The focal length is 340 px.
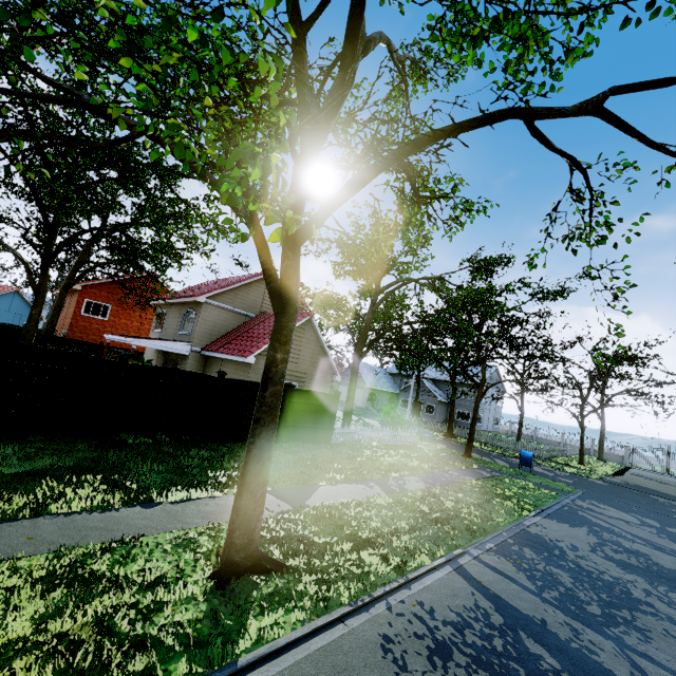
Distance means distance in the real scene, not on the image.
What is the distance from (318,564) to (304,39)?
8.71 meters

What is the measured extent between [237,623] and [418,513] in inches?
245

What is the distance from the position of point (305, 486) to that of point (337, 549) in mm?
3347

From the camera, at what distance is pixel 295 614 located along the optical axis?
4531 millimetres

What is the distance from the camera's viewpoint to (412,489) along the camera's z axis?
11484mm

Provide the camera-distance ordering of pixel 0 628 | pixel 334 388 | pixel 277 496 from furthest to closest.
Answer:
pixel 334 388
pixel 277 496
pixel 0 628

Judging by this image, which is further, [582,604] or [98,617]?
[582,604]

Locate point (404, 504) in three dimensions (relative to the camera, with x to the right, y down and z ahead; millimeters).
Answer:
(1923, 4845, 9844)

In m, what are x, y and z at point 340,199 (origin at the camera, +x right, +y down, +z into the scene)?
(0.04, -2.28, 5.54)

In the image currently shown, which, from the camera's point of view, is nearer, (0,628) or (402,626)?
(0,628)

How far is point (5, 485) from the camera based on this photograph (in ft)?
20.0

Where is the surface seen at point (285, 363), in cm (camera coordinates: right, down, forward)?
(-89, 44, 576)

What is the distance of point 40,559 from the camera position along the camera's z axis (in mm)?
4402

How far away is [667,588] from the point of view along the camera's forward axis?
7754 mm

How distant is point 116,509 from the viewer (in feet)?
20.4

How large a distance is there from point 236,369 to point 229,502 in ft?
36.8

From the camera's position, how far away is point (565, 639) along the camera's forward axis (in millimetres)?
5180

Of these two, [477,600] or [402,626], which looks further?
[477,600]

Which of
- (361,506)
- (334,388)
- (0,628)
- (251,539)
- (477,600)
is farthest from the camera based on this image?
(334,388)

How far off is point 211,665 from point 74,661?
129 cm

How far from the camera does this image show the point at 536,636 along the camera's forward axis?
5.12m

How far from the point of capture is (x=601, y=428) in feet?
133

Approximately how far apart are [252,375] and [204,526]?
1149 centimetres
